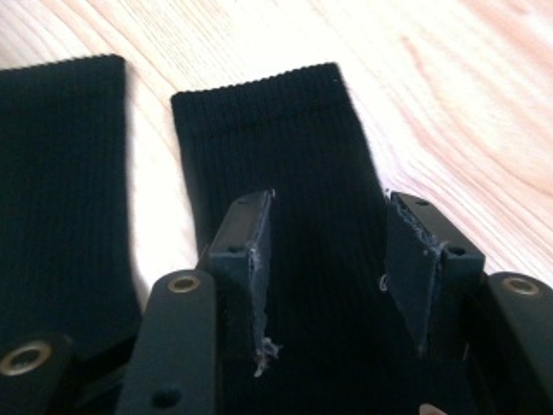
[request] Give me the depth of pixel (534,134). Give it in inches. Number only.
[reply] 6.2
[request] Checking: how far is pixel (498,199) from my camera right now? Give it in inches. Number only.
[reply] 5.8
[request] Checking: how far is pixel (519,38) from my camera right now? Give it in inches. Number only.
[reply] 6.9
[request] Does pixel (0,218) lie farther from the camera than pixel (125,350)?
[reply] yes
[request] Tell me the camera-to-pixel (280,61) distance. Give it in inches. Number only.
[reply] 6.7
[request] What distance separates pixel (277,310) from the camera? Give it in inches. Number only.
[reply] 4.6
